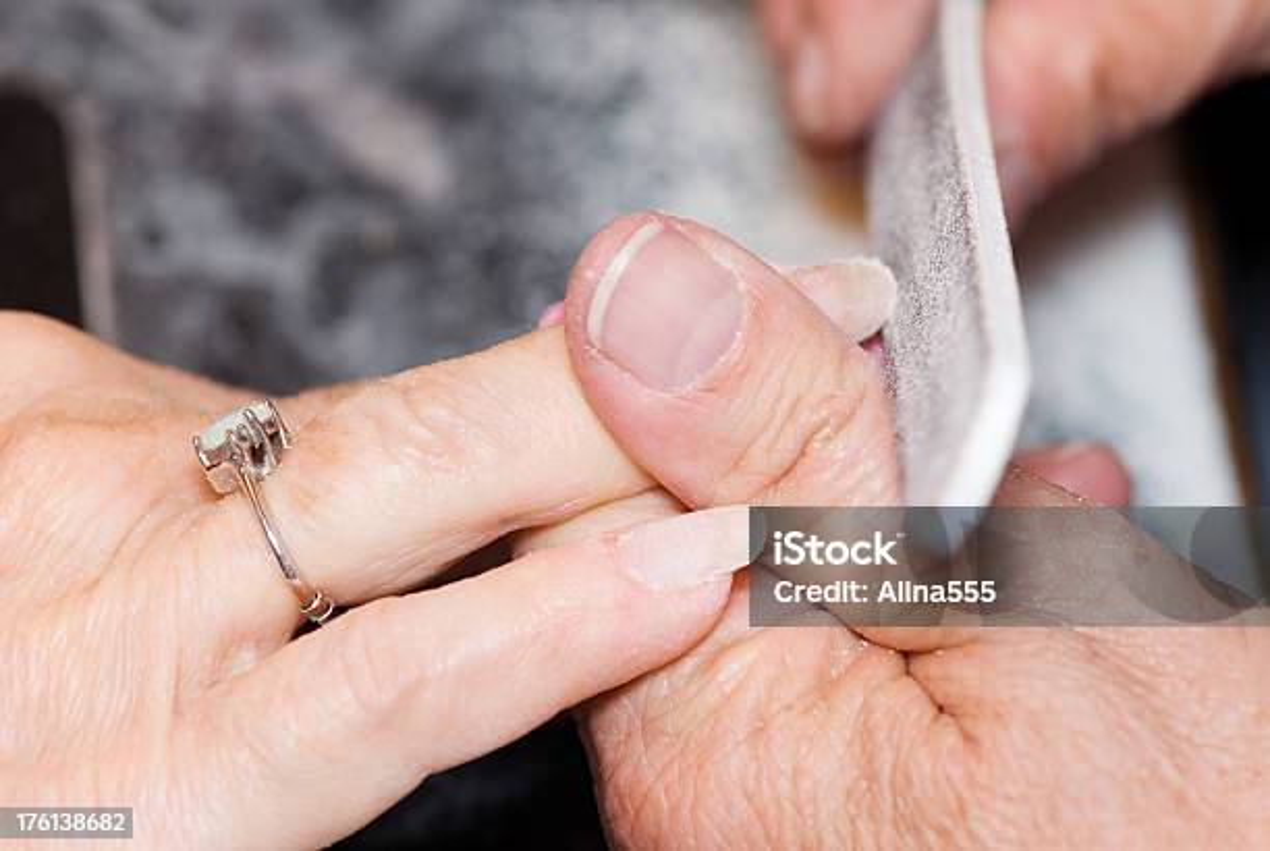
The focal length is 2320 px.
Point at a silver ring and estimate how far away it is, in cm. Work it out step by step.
Pixel: (245, 472)
Edge pixels: (227, 414), (318, 623)
Span in the image = sqrt((318 - 227)**2 + (623 - 414)**2) = 228 px
Actual span ~ 2.1 cm
Depth = focal length * actual span / span in the image = 2320 * 2.1 / 228 = 21.4 cm
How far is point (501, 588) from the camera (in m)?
0.206
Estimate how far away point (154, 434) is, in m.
0.226
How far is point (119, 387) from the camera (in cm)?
23.6
